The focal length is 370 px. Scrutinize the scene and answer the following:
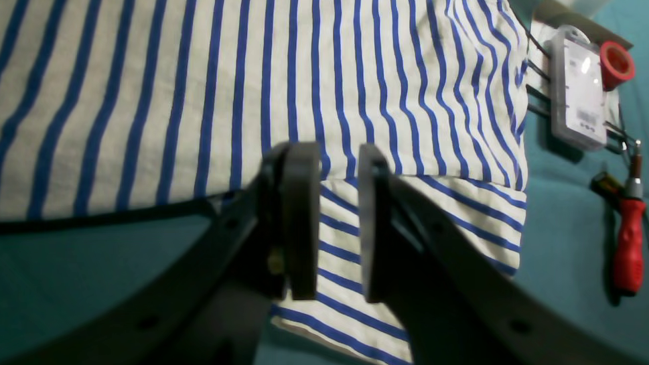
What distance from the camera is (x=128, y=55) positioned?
232mm

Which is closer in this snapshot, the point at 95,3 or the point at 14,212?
the point at 14,212

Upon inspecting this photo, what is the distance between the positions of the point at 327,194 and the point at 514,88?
212mm

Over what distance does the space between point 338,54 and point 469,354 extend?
0.840 feet

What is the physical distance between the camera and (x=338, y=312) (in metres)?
0.22

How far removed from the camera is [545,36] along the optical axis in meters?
0.38

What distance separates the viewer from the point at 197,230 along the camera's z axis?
0.22 m

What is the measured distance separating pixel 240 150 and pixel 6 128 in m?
0.12

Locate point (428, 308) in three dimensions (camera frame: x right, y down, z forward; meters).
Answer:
(0.021, 0.026, 0.074)

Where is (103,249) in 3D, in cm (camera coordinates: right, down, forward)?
(-11.7, 3.6, 19.7)

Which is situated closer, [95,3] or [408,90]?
[95,3]

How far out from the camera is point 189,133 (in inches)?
8.79

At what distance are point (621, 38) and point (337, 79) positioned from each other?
346 mm

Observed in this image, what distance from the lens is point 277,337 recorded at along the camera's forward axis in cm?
20.7

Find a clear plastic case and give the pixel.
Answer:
(577, 92)

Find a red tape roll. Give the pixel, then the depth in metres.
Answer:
[616,62], 0.391 metres

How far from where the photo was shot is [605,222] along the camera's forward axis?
32.1 centimetres

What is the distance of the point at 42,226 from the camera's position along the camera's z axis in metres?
0.19

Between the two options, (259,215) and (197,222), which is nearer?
(259,215)

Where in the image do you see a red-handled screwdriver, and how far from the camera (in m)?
(629, 242), 0.299 m
